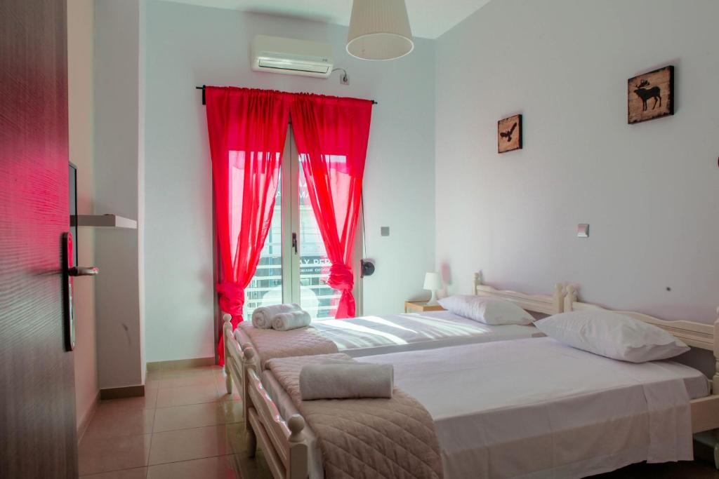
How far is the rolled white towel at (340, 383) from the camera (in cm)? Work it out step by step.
Edge pixels: (299, 382), (393, 379)
True size ≈ 37.9 cm
Size in pixels = √((393 − 299)² + (382 − 379)²) = 94 px
Focal length ≈ 480 px
Distance from the camera = focal length × true size / size in pixels = 480 × 37.9 / 94 = 193.5 cm
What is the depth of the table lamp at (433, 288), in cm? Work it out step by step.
Edge pixels: (433, 271), (430, 305)
True size ≈ 33.5 cm
Size in pixels = √((433 − 430)² + (305 − 271)²) = 34 px
Distance from the camera = focal length × true size / size in pixels = 480 × 33.5 / 34 = 472.9 cm
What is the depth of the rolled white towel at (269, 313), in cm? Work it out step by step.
Edge pixels: (251, 316), (301, 309)
True size ≈ 35.6 cm
Size in pixels = √((301 − 251)² + (316 − 309)²) = 50 px
Distance from the camera = focal length × true size / size in pixels = 480 × 35.6 / 50 = 341.8 cm
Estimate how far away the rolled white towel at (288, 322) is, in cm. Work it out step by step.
Edge pixels: (271, 324), (310, 317)
True size ≈ 27.6 cm
Size in pixels = √((310 − 271)² + (324 − 317)²) = 40 px
Distance from the camera = focal length × true size / size in pixels = 480 × 27.6 / 40 = 331.2 cm
